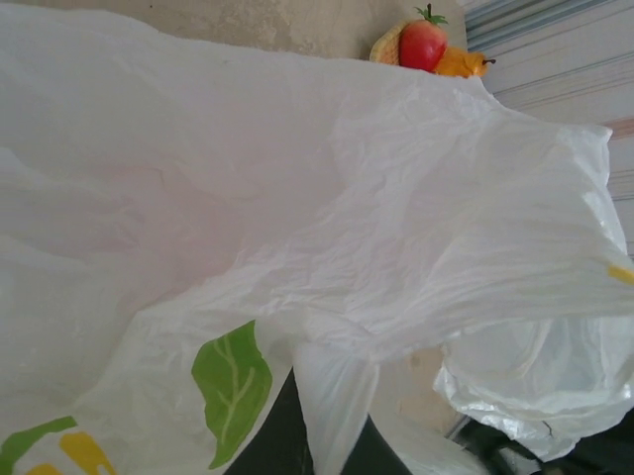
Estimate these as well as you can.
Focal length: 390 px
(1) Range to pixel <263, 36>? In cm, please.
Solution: 32.7cm
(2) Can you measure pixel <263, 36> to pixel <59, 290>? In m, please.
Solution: 0.255m
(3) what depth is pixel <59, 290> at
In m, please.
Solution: 0.184m
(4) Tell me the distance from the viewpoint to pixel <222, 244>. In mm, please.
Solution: 221mm
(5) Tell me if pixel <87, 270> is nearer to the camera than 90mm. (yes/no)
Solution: no
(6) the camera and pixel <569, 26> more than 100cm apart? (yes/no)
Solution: no
